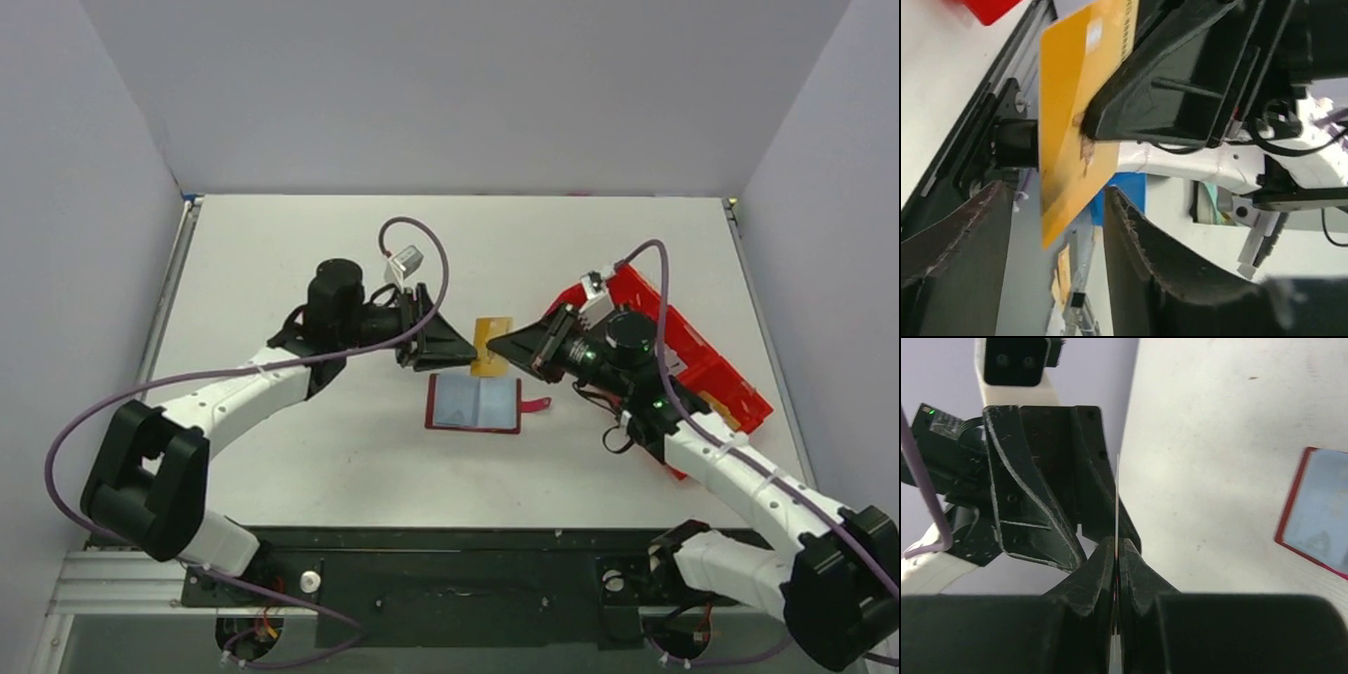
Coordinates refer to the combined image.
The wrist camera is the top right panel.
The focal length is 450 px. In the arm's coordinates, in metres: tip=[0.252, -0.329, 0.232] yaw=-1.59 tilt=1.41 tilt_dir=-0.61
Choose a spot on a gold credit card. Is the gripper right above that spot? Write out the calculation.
Gold credit card: pixel (1084, 95)
Spot straight below the gripper: (1054, 192)
Error right in the picture ≈ -0.006 m, ignoring height (the point only appears right of the landing spot because of the viewpoint)
Error up in the picture ≈ 0.031 m
Picture right, in the arm's axes = (cos(yaw), sin(yaw)) = (cos(-1.59), sin(-1.59)) = (-0.019, -1.000)
Picture up, in the arm's axes = (-sin(yaw), cos(yaw)) = (1.000, -0.019)
Move = error right × picture right + error up × picture up = -0.006 × (-0.019, -1.000) + 0.031 × (1.000, -0.019) = (0.031, 0.005) m
New position = tip + move = (0.252, -0.329) + (0.031, 0.005) = (0.283, -0.324) m
Length of the move = √(0.031² + 0.005²) = 0.031 m
Lined up (within 0.02 m)? 0.031 ≥ 0.02, so no
